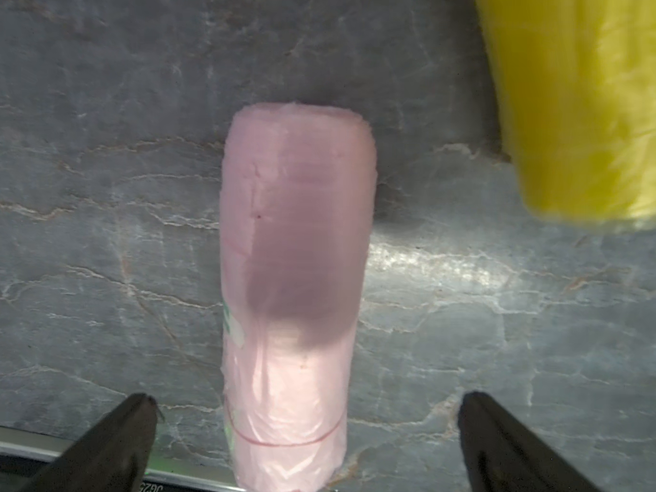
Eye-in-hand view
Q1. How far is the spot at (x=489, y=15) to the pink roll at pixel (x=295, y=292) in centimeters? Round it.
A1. 9

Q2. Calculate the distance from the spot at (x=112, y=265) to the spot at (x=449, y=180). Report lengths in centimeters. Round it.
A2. 15

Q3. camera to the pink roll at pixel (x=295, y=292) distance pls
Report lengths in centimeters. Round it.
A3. 9

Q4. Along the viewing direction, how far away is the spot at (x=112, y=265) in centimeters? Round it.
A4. 14

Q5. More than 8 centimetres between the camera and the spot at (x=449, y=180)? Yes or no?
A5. yes

